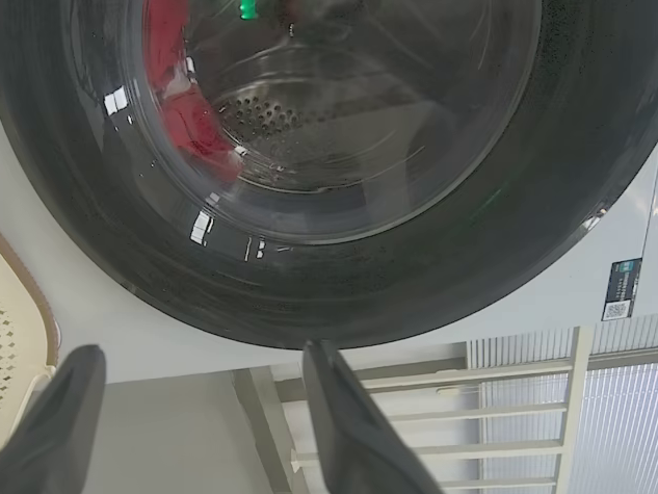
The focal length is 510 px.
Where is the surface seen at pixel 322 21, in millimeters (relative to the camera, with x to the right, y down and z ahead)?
(-6, -190, 445)

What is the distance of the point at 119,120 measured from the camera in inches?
15.87

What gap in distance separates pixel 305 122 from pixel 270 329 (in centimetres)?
19.4

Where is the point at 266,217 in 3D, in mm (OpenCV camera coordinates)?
(-57, -27, 476)

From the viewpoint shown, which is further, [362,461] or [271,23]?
[271,23]

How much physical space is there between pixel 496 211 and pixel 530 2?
14.7cm

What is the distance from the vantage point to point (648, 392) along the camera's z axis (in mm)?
1791

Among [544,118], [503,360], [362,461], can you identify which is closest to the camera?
[362,461]

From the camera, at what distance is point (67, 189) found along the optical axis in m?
0.390

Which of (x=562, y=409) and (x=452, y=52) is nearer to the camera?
(x=452, y=52)

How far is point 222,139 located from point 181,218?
0.093m

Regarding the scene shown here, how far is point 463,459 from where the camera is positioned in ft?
5.560

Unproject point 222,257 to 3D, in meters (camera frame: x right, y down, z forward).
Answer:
(-0.094, 0.009, 0.451)

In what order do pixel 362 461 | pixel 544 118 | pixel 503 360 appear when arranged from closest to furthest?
1. pixel 362 461
2. pixel 544 118
3. pixel 503 360

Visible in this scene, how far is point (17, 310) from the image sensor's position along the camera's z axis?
48.2 centimetres

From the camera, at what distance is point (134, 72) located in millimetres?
412

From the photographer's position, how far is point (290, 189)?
48.6cm

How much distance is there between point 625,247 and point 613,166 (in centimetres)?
12.2

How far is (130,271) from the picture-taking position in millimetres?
426

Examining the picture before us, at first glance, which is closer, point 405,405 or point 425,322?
point 425,322

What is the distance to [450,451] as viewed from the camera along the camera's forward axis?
5.488ft

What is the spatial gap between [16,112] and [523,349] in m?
1.441

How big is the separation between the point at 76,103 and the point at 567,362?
1.489m
